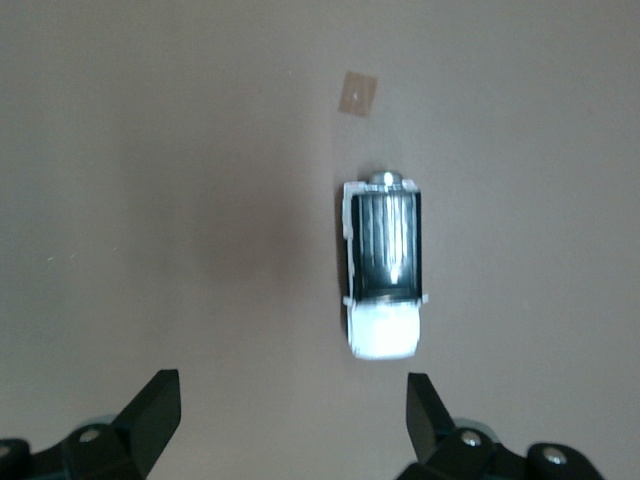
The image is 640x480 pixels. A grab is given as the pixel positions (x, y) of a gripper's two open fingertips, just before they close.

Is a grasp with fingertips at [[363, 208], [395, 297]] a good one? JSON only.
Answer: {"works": false, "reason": "too_narrow"}

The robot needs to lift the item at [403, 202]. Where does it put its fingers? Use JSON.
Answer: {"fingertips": [[331, 267], [427, 261]]}

